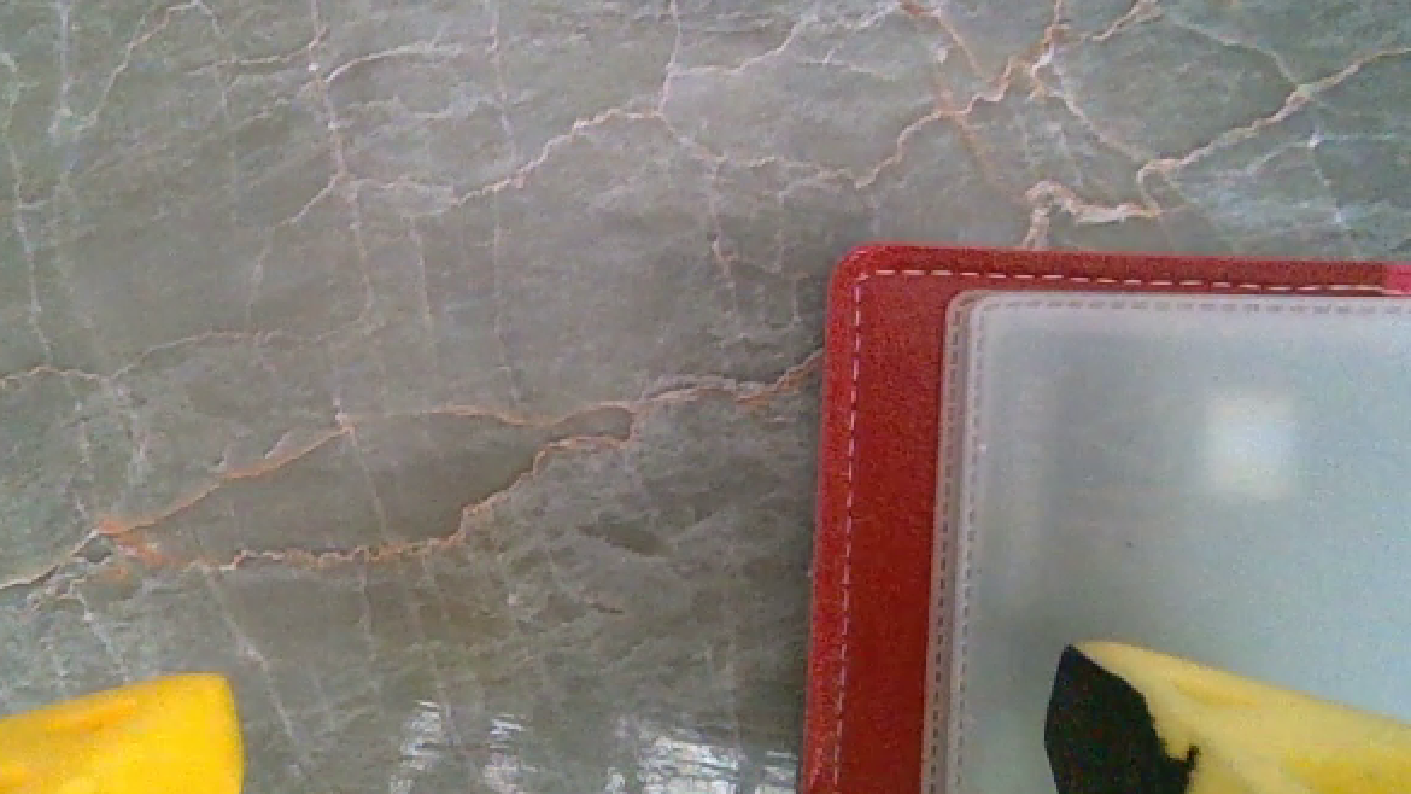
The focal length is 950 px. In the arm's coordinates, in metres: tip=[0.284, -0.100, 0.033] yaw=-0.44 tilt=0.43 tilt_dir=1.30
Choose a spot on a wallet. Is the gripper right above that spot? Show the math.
Wallet: pixel (1139, 450)
Spot straight below the gripper: (657, 620)
Gap right in the image ≈ 0.055 m
Gap up in the image ≈ 0.022 m
Image right, in the arm's axes = (cos(yaw), sin(yaw)) = (cos(-0.44), sin(-0.44)) = (0.905, -0.426)
Image up, in the arm's axes = (-sin(yaw), cos(yaw)) = (0.426, 0.905)
Move = gap right × image right + gap up × image up = 0.055 × (0.905, -0.426) + 0.022 × (0.426, 0.905) = (0.059, -0.004) m
Goal = tip + move = (0.284, -0.100) + (0.059, -0.004) = (0.343, -0.104) m
Length of the move = √(0.059² + (-0.004)²) = 0.059 m
Lined up (within 0.02 m)? 0.059 ≥ 0.02, so no
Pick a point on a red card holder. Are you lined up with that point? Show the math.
Red card holder: pixel (893, 293)
Spot straight below the gripper: (657, 620)
Gap right in the image ≈ 0.029 m
Gap up in the image ≈ 0.040 m
Image right, in the arm's axes = (cos(yaw), sin(yaw)) = (cos(-0.44), sin(-0.44)) = (0.905, -0.426)
Image up, in the arm's axes = (-sin(yaw), cos(yaw)) = (0.426, 0.905)
Move = gap right × image right + gap up × image up = 0.029 × (0.905, -0.426) + 0.040 × (0.426, 0.905) = (0.043, 0.024) m
Goal = tip + move = (0.284, -0.100) + (0.043, 0.024) = (0.327, -0.076) m
Length of the move = √(0.043² + 0.024²) = 0.049 m
Lined up (within 0.02 m)? 0.049 ≥ 0.02, so no
